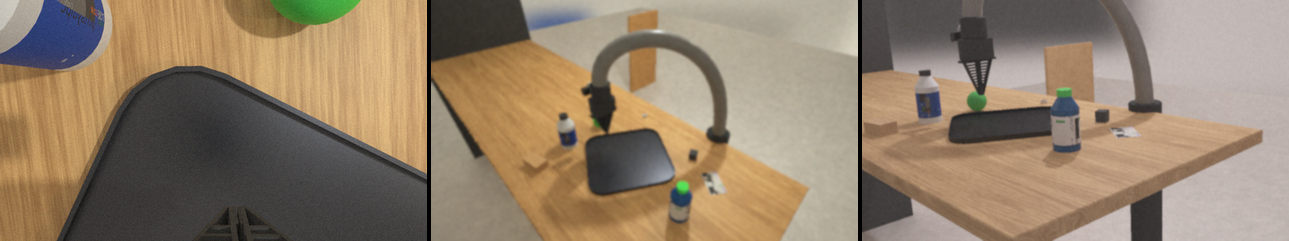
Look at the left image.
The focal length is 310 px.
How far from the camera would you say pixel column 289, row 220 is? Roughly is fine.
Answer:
21 centimetres
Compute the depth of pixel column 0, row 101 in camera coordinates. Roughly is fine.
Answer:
20 centimetres
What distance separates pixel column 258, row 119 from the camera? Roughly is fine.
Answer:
20 centimetres
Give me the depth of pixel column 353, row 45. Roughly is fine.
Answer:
20 centimetres
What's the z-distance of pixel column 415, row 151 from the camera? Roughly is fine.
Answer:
21 centimetres
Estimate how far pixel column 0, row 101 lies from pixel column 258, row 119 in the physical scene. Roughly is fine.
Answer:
17 centimetres
